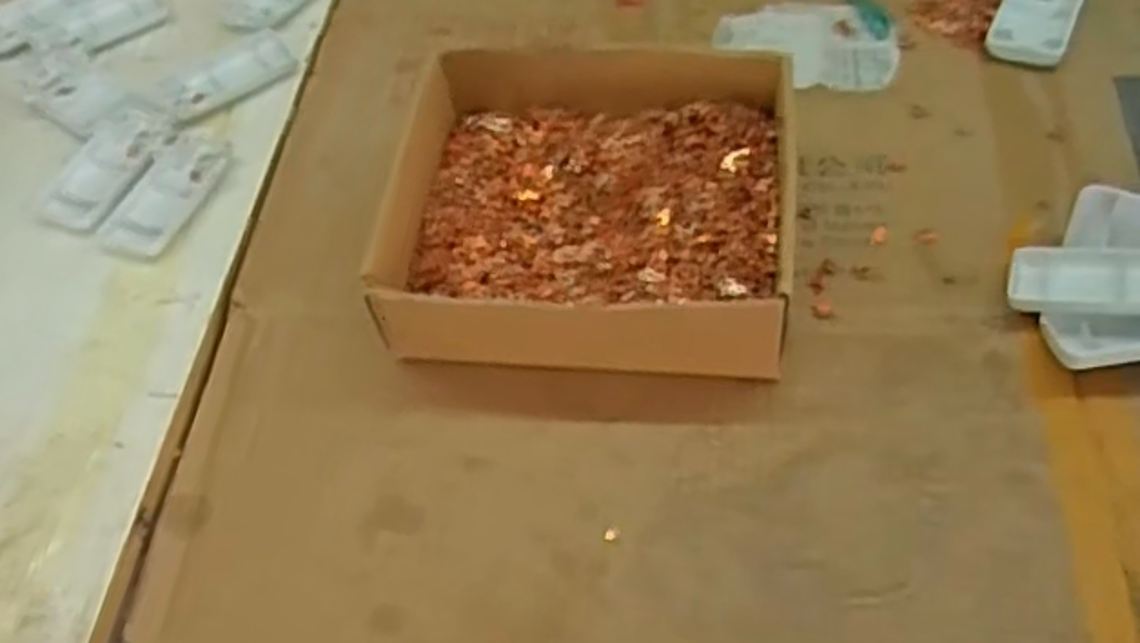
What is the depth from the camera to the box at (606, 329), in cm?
58.9
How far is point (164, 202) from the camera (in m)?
0.67
